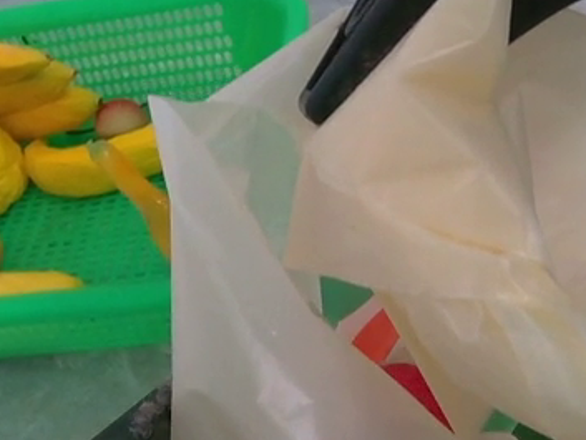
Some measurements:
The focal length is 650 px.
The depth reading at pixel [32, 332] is 357 mm.
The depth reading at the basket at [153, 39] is 475 mm.
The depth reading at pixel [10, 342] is 371 mm.
